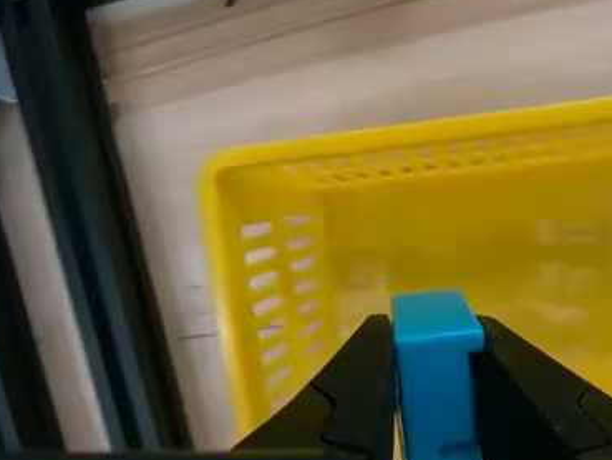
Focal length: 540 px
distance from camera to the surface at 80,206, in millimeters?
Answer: roughly 190mm
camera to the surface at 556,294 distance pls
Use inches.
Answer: roughly 6.5in
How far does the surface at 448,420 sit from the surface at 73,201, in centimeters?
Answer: roughly 15.1cm
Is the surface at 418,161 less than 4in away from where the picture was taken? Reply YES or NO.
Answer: NO
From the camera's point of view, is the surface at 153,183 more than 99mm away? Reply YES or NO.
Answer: YES
